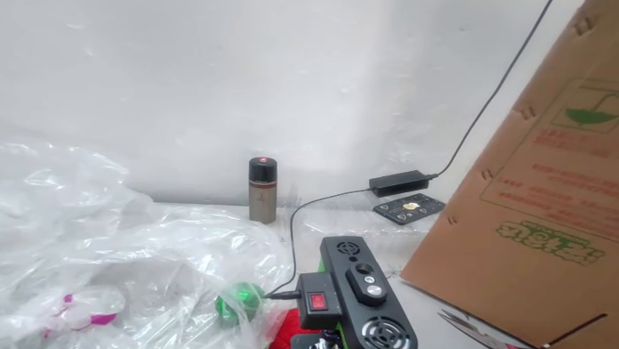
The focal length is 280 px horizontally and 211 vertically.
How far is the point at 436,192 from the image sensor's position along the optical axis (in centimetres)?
63.0

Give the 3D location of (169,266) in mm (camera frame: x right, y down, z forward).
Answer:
(-262, 227, 485)

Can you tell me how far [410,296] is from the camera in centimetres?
46.7

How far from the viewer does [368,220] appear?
1.668 ft

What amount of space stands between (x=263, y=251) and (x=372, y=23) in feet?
1.923

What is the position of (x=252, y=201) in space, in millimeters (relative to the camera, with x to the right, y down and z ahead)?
(-131, 85, 637)

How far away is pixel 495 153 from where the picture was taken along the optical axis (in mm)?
356

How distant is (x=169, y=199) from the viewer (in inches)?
30.60

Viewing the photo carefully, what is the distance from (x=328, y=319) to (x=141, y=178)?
0.712 metres

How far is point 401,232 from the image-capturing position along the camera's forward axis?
488mm

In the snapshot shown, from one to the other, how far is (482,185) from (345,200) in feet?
0.874

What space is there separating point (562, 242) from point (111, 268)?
0.698m

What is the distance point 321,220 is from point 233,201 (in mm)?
392

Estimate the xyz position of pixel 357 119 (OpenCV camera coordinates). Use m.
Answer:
(0.115, -0.164, 0.704)

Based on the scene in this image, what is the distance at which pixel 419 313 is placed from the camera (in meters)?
0.430

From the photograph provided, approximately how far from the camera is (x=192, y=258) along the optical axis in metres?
0.322

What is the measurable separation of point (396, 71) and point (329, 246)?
21.93 inches

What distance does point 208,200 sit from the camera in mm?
805
